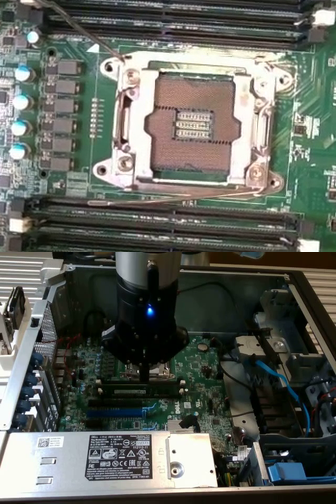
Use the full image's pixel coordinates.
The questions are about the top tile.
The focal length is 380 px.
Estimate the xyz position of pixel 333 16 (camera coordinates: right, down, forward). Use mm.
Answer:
(81, -53, 194)

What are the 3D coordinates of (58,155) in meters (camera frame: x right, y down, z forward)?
(-0.060, 0.016, 0.204)

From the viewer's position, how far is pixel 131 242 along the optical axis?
0.20 meters

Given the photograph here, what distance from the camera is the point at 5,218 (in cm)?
20.2

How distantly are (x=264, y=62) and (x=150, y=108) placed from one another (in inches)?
2.57

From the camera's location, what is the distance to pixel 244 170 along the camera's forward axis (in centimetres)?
20.3

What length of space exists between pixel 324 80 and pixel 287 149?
4.2 centimetres

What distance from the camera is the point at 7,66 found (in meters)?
0.20

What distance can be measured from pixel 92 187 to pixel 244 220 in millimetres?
84

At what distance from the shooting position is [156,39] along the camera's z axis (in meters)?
0.21

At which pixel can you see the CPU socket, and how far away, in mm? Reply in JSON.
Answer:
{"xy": [191, 129], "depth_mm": 207}

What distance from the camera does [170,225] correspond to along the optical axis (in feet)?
0.67

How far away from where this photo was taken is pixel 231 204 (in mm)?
207

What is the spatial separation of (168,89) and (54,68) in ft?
0.21

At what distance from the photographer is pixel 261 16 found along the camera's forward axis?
0.681 ft
